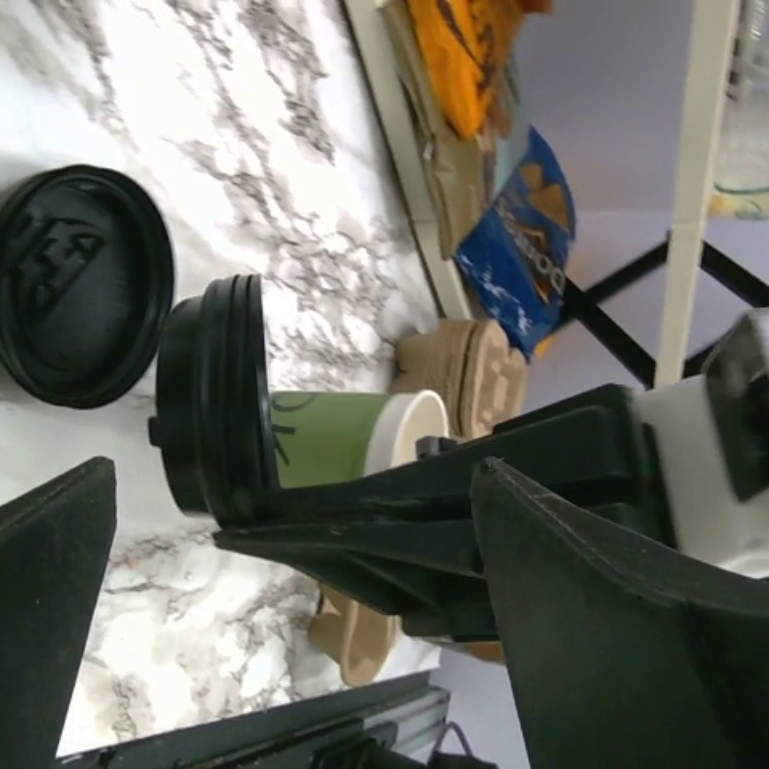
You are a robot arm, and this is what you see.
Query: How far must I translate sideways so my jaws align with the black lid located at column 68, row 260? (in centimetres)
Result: Left: 9.0 cm.
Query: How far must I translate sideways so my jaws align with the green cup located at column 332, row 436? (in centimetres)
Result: Right: 1.3 cm.
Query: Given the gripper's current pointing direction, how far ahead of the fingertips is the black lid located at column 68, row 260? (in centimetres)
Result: Approximately 11.2 cm.
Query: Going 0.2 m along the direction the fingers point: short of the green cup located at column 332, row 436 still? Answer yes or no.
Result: No.
